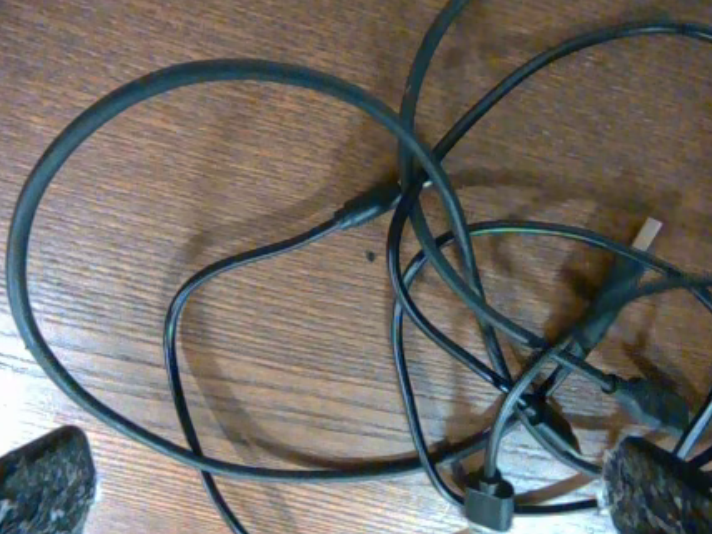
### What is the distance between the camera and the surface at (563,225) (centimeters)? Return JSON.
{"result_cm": 15.9}

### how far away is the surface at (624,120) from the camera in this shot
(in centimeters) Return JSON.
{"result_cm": 15.3}

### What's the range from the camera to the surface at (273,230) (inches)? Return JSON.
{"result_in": 6.4}

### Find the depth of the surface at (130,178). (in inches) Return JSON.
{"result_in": 6.2}

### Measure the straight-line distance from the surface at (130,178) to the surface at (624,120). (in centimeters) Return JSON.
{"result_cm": 14.3}

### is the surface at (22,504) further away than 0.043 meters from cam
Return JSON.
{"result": true}

